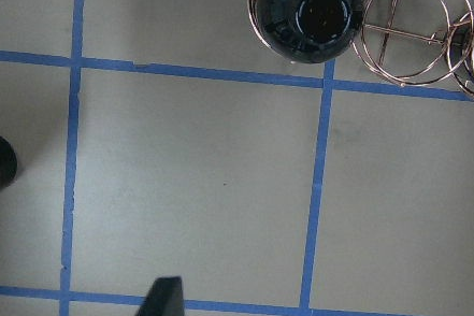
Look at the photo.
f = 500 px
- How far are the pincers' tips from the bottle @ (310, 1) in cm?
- About 12.1cm.
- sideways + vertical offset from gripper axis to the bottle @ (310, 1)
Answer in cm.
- 0.5cm left, then 9.7cm up.
